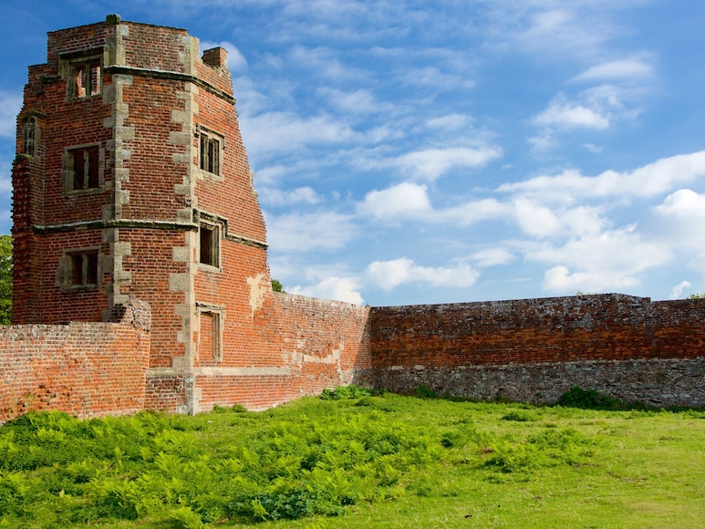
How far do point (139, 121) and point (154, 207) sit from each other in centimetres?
217

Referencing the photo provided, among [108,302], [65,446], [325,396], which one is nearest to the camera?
[65,446]

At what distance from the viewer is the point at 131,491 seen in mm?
11852

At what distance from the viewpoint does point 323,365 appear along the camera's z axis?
85.9 ft

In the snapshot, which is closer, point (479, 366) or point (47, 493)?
point (47, 493)

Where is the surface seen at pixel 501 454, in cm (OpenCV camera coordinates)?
(243, 311, 1353)

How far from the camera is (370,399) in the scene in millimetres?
24358

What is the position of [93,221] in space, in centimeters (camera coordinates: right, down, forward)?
(-626, -105, 2047)

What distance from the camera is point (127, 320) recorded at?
19518 mm

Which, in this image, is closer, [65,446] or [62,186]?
[65,446]

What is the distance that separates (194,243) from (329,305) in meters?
7.41

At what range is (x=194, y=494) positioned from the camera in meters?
12.0

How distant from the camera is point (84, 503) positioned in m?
12.2

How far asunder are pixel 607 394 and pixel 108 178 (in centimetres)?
1558

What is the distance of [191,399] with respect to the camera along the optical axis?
65.2ft

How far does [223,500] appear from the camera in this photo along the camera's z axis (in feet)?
37.6

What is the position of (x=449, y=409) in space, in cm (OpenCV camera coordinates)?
(271, 408, 2330)

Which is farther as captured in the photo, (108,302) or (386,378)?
(386,378)

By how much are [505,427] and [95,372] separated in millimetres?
9221

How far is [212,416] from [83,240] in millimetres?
5348

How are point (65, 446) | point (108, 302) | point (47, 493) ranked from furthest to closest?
point (108, 302)
point (65, 446)
point (47, 493)

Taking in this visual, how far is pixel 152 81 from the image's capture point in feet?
68.7

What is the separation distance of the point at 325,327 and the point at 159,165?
27.2 ft
